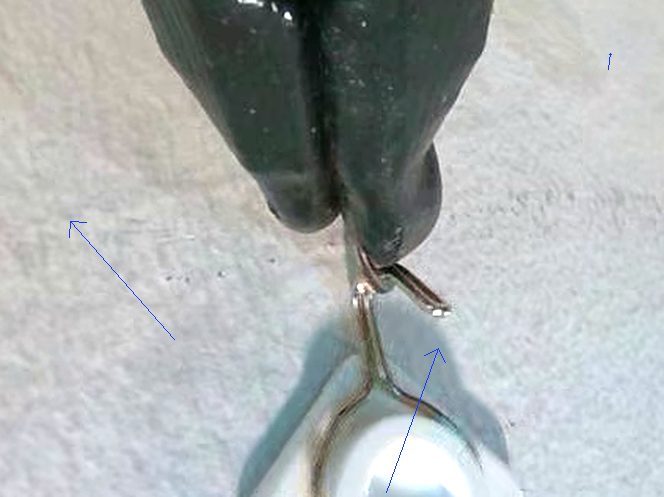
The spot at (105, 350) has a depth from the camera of 9 cm.
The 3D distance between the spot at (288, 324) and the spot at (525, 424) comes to 5 cm.
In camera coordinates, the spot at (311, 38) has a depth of 6 cm.
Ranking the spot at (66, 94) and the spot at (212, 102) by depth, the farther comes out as the spot at (66, 94).
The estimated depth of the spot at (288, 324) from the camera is 11 cm.
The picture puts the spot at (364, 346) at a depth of 11 cm.
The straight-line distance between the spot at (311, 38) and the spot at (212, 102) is 2 cm.
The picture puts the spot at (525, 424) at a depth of 12 cm.
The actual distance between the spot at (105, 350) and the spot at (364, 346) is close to 4 cm.
